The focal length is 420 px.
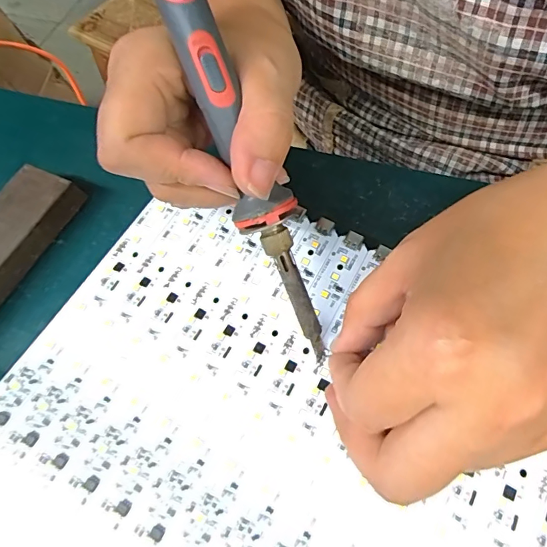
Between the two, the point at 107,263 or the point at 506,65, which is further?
the point at 107,263

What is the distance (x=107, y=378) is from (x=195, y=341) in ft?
0.133

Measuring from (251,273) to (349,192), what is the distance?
74mm

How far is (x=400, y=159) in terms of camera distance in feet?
0.887

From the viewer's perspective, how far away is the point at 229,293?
22.6cm

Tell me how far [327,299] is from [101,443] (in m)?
0.113

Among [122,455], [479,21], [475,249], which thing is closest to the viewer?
[475,249]

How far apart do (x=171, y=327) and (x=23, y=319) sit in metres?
0.081

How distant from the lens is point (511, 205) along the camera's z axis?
131mm

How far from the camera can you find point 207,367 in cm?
21.6

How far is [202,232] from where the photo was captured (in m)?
0.238

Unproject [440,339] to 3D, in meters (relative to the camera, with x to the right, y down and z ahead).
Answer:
(0.048, 0.018, 0.117)

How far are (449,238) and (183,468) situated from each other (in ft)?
0.484

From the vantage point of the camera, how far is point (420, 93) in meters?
0.232

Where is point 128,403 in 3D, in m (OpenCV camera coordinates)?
(-0.060, 0.053, 0.219)

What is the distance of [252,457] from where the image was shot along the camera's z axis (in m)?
0.201

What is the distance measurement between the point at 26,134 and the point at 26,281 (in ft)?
0.353

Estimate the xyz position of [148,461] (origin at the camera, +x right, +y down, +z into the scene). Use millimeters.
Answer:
(-48, 74, 210)

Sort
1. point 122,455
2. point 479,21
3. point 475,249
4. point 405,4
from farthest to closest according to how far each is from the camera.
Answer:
point 122,455 > point 405,4 > point 479,21 > point 475,249

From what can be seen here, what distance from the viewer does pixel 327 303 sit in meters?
0.213

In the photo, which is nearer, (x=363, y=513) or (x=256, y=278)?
(x=363, y=513)

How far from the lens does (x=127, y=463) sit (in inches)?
8.33

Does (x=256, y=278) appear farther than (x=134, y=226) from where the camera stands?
No
